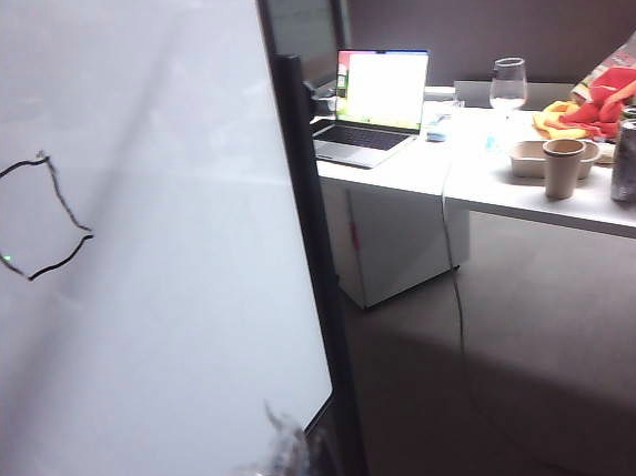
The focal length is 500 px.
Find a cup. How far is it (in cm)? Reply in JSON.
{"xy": [563, 152], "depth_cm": 94.7}
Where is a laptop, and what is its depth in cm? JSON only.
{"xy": [381, 83], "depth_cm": 142.8}
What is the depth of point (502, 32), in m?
1.505
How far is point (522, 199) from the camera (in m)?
1.025
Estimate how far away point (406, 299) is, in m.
1.995
